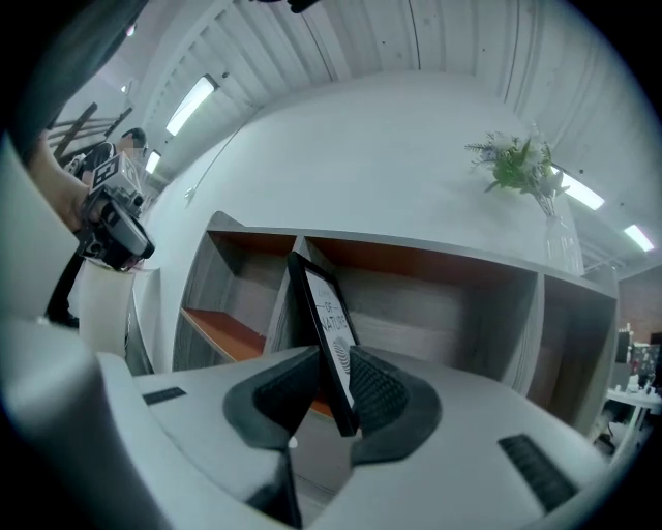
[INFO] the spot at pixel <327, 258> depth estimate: 27.9 centimetres
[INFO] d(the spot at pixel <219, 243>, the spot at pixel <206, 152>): 211.1 centimetres
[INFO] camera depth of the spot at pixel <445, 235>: 26.8 centimetres
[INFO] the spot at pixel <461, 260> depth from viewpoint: 14.4 centimetres
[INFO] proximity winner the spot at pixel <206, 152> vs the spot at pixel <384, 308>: the spot at pixel <384, 308>
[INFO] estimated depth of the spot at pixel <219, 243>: 36.7 centimetres
